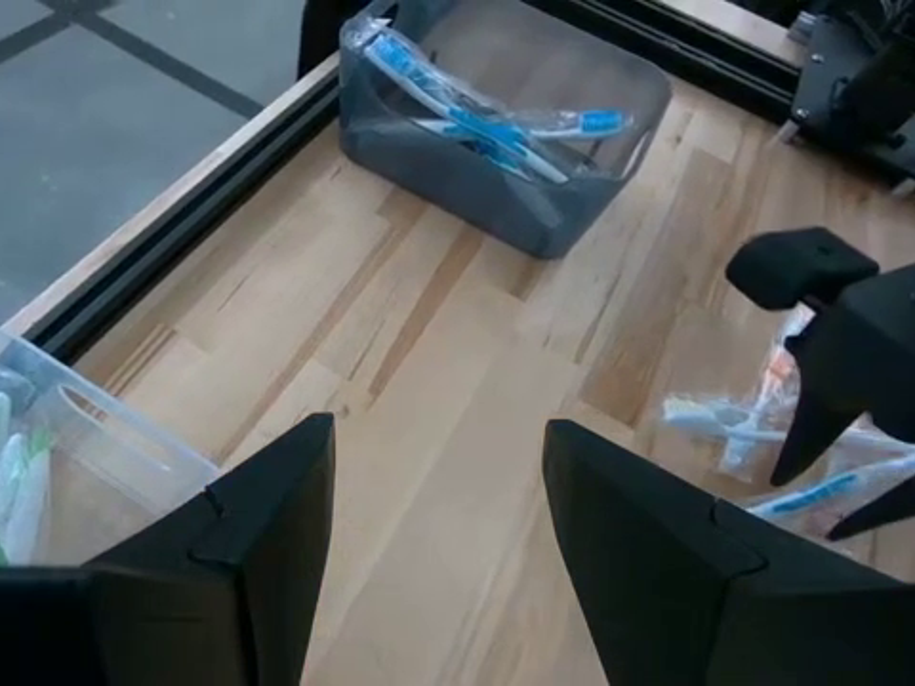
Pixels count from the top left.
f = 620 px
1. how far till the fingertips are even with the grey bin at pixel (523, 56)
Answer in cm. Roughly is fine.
About 41 centimetres.
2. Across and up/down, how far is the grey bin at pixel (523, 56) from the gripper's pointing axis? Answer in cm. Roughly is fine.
Move the gripper 9 centimetres right and 10 centimetres up.
